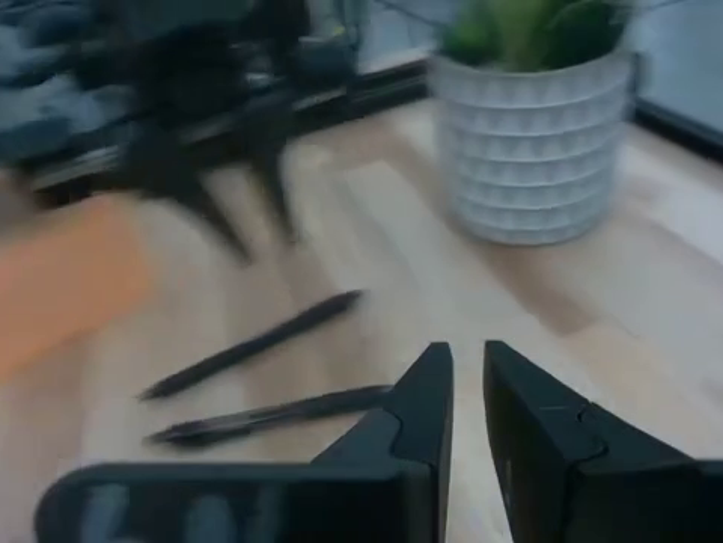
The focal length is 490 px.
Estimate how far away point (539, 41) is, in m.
0.282
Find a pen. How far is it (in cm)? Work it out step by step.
Position in the image: (326, 309)
Opposite edges: (144, 399), (362, 293)
Span in the image = √((362 - 144)² + (399 - 293)²) = 242 px
Real span ≈ 14.6 cm
Depth = focal length · real span / span in the image = 490 · 14.6 / 242 = 29.6 cm
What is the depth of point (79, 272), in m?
0.319
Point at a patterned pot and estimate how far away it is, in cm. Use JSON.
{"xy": [527, 125], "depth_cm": 29.2}
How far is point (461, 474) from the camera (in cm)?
23.6
